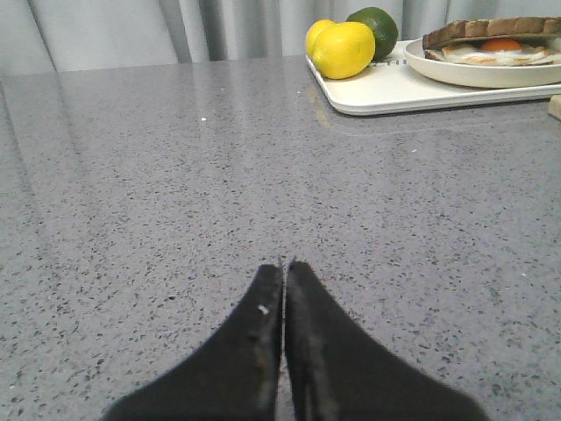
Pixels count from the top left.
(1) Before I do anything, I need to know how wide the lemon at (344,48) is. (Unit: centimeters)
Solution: 7.5cm
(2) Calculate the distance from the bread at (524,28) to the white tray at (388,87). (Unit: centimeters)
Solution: 15.5cm
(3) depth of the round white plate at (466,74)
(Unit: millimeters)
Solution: 436mm
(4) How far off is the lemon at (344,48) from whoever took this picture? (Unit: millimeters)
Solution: 491mm
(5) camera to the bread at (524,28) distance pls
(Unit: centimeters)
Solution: 46.9cm
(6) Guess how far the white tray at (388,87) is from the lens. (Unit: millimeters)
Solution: 484mm
